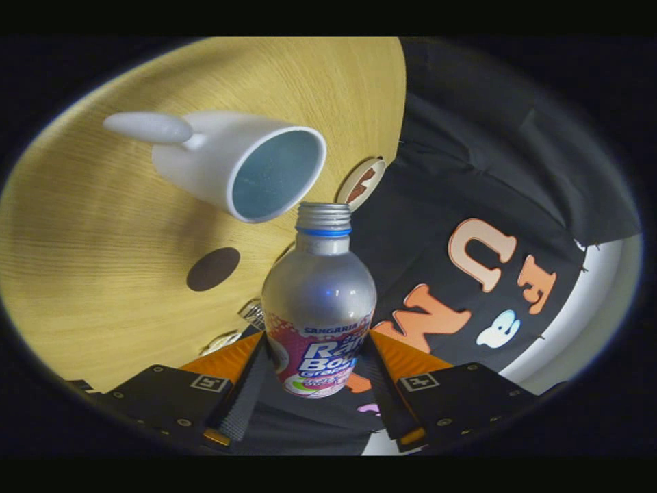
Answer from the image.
Tell me which of pixel (170, 152) and pixel (415, 152) sits nearer to the lens. Answer in JSON.
Answer: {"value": "pixel (170, 152)"}
Depth-wise, how much farther is pixel (304, 352) than pixel (208, 387), in mm? Answer in JSON.
Answer: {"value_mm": 48}
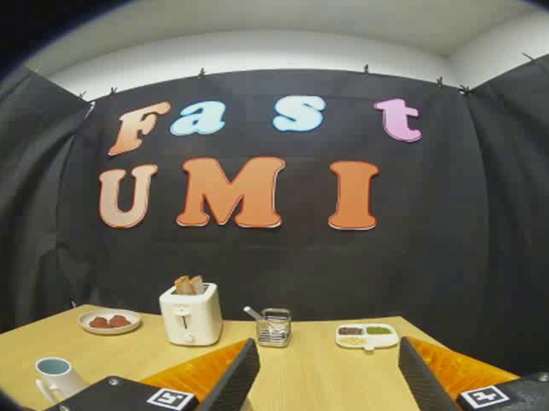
Tell me which of pixel (148, 92) and pixel (271, 364) sits nearer to the lens. Answer in JSON.
Answer: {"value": "pixel (271, 364)"}
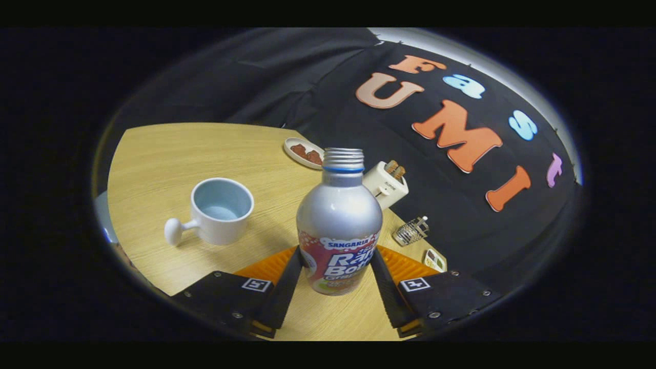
Tell me which of pixel (441, 127) and pixel (200, 169) sits nearer to the lens. Answer in JSON.
Answer: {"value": "pixel (200, 169)"}
